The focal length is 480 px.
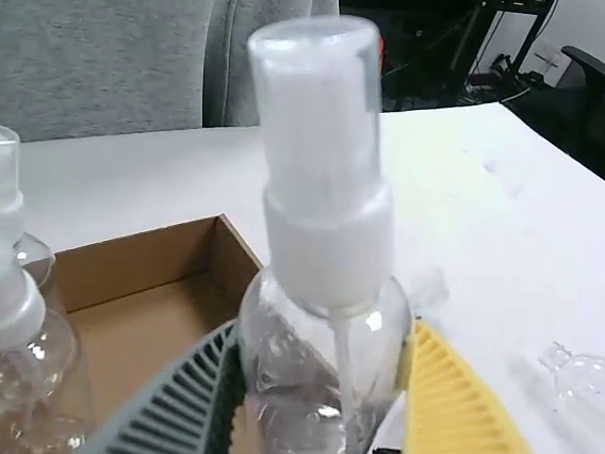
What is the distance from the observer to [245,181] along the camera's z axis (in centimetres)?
45.6

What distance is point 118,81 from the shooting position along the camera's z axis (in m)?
0.46

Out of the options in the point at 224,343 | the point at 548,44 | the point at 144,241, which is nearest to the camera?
the point at 224,343

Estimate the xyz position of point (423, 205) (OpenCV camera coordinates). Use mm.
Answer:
(128, -23, 508)

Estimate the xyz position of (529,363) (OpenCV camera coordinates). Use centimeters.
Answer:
(17.6, 10.6, 37.0)

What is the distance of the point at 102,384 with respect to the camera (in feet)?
0.94

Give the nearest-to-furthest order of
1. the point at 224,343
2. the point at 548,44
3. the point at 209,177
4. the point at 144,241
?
the point at 224,343
the point at 144,241
the point at 209,177
the point at 548,44

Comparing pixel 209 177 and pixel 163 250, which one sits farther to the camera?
pixel 209 177

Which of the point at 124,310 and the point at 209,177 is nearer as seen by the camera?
the point at 124,310

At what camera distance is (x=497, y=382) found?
0.35 metres

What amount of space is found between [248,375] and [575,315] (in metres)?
0.40

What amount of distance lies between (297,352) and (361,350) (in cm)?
1.3

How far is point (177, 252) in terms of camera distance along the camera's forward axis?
0.34 metres

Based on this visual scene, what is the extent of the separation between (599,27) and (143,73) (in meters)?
2.16

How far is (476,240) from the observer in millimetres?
478

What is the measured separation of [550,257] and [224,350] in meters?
0.46

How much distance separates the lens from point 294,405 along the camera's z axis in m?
0.11

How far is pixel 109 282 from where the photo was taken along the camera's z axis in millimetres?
322

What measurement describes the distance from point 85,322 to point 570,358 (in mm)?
364

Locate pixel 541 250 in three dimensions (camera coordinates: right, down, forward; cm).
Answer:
(24.0, 2.4, 48.3)

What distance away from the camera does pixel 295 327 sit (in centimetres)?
9.8

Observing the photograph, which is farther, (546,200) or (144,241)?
(546,200)
